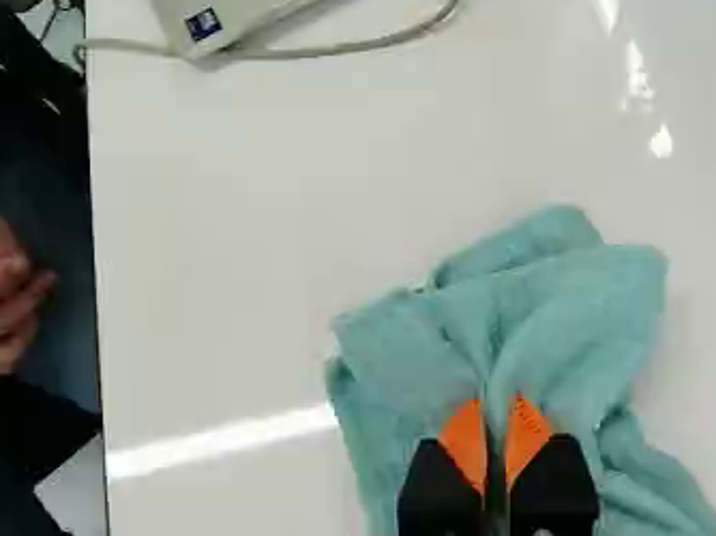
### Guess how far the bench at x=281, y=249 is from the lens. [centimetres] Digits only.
28.6

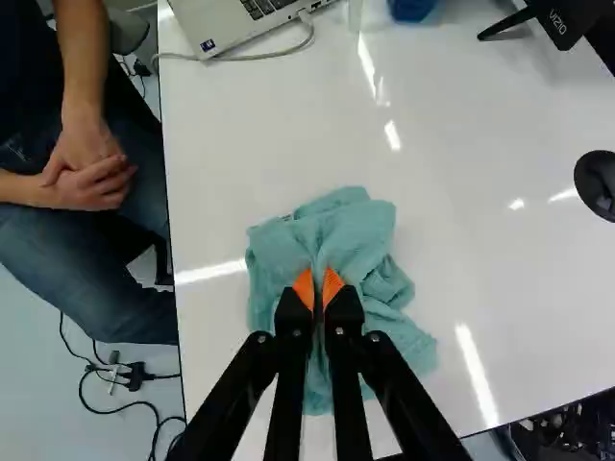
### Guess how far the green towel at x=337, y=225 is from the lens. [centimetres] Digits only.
19.2

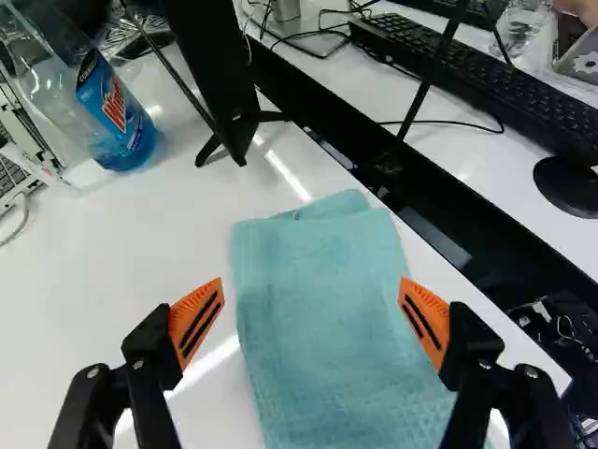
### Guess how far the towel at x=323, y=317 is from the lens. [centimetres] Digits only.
20.1

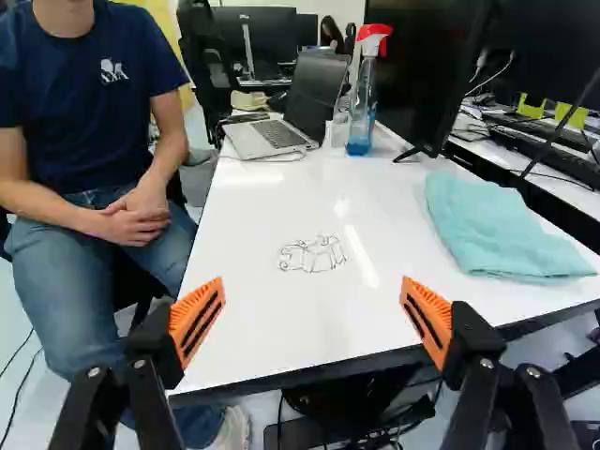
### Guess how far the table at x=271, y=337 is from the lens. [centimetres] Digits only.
22.7

